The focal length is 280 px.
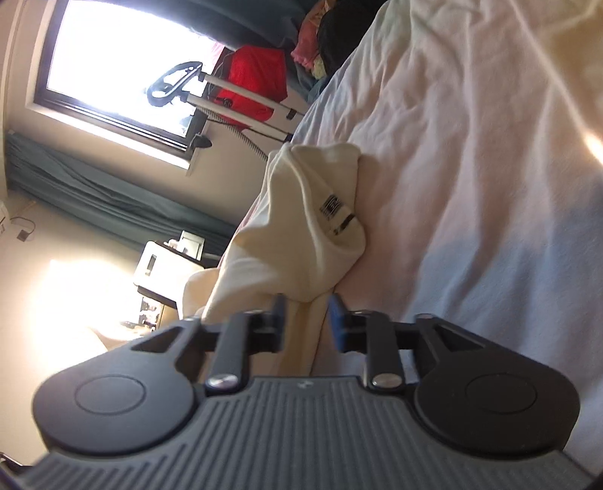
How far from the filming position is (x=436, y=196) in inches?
6.80

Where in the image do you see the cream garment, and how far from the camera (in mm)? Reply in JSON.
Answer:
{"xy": [301, 226], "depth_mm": 198}

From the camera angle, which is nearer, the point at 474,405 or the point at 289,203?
the point at 474,405

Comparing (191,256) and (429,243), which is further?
(191,256)

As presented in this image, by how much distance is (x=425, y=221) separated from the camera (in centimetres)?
17.5

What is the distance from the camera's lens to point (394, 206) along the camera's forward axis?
0.208 metres

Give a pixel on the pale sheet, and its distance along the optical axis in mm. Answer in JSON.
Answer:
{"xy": [470, 170], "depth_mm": 149}

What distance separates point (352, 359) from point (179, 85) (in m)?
0.956

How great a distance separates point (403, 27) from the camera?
26.7 centimetres

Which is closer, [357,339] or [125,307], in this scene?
[357,339]

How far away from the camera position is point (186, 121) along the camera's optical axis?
4.975 ft

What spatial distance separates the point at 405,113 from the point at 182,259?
1408 millimetres

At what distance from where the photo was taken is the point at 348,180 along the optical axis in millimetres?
256

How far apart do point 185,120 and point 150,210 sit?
628 millimetres

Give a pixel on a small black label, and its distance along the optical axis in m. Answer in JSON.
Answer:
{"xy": [331, 205], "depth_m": 0.207}

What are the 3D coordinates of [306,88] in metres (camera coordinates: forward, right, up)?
(1.134, -0.003, 0.650)

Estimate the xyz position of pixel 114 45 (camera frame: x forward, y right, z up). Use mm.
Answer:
(1057, -1129, 1101)

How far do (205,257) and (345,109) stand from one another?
1503 mm

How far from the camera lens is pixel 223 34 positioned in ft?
3.340

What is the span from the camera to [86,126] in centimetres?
129.3
